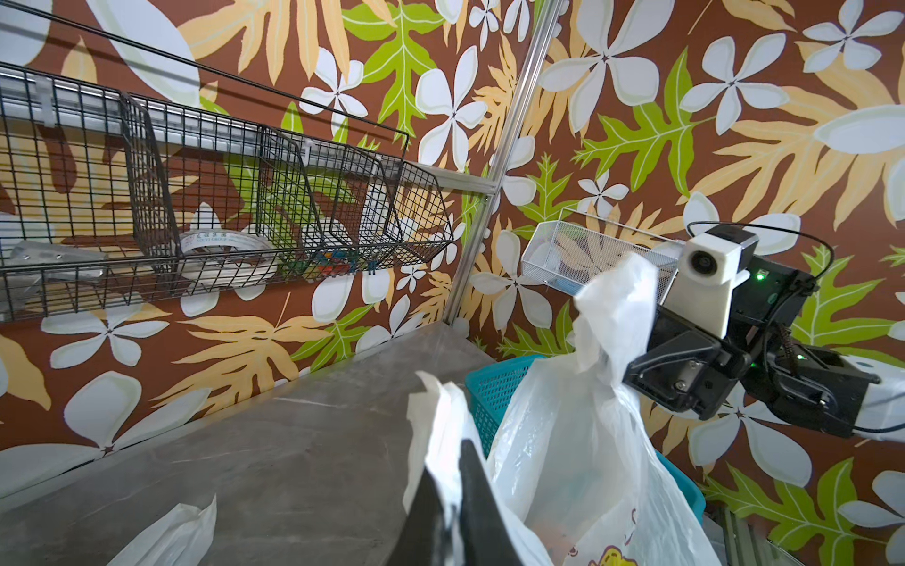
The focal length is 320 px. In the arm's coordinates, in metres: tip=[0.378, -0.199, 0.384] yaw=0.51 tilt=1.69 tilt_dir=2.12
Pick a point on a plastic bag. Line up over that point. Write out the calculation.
Plastic bag: pixel (174, 543)
Going straight down, the gripper lands at: (450, 459)
Offset right in the image ≈ -0.152 m
Offset up in the image ≈ 0.095 m (as if seen from straight overhead; perspective puts the point's pixel below the landing spot)
Image right, in the arm's axes = (cos(yaw), sin(yaw)) = (cos(0.51), sin(0.51)) = (0.873, 0.488)
Image up, in the arm's axes = (-sin(yaw), cos(yaw)) = (-0.488, 0.873)
Move = offset right × image right + offset up × image up = -0.152 × (0.873, 0.488) + 0.095 × (-0.488, 0.873) = (-0.179, 0.009) m
New position = tip + move = (0.378, -0.199) + (-0.179, 0.009) = (0.199, -0.190) m
Length of the move = √((-0.179)² + 0.009²) = 0.179 m
Lined up before the move (within 0.02 m)? 0.179 ≥ 0.02, so no
